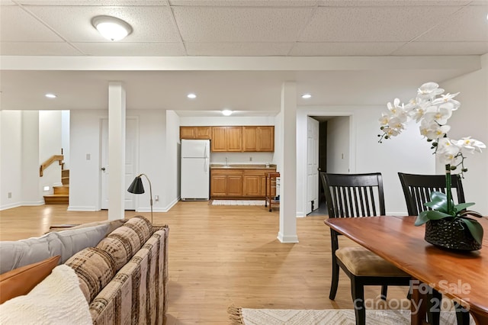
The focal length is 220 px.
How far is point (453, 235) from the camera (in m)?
0.974
